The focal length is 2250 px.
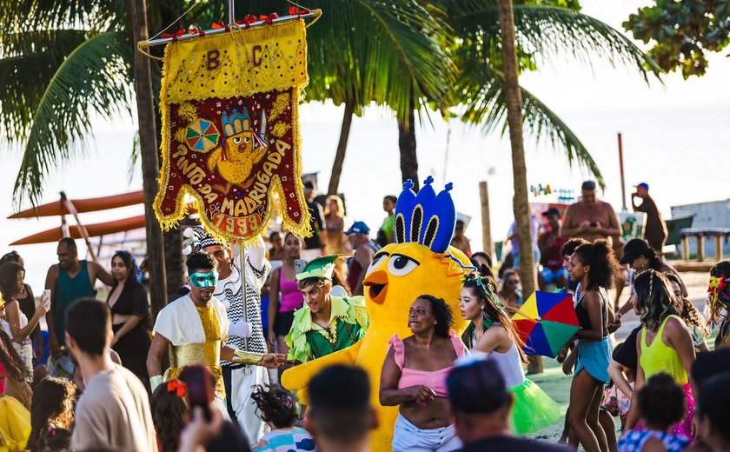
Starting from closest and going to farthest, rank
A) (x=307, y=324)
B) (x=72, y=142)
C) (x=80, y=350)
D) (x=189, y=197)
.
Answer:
(x=80, y=350) < (x=307, y=324) < (x=189, y=197) < (x=72, y=142)

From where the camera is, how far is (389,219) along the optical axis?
29403mm

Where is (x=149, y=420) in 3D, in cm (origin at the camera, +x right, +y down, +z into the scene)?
(-98, 89, 1024)

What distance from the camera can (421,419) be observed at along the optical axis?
42.6ft

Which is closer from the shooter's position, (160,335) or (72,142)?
(160,335)

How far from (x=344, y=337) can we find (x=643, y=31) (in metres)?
16.2

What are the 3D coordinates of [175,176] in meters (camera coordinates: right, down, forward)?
(-1.63, -0.42, 19.22)

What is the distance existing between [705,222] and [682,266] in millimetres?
15353

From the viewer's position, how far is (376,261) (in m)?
16.3

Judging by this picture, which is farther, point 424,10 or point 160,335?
point 424,10

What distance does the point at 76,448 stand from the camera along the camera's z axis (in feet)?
31.5

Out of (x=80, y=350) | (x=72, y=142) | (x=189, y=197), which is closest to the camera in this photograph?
(x=80, y=350)

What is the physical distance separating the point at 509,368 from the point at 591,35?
16061mm

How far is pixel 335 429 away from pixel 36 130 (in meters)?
15.4

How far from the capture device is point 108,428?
31.2 ft

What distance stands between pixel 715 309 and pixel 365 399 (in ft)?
30.7

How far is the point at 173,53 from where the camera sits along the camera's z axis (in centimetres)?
1943

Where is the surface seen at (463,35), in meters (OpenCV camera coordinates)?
(1.41, -2.72, 32.03)

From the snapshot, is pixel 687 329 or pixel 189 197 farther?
pixel 189 197

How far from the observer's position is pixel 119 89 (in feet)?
81.8

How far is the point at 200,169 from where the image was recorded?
63.2ft

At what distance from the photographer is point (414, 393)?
1277 centimetres

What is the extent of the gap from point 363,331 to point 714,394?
366 inches
